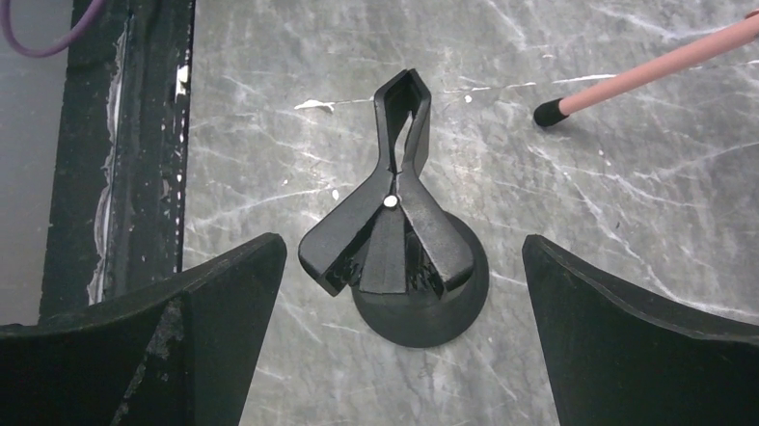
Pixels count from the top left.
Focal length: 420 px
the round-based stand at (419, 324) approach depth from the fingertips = 0.048 m
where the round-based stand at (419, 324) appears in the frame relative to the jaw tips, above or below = below
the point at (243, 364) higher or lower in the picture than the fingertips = lower
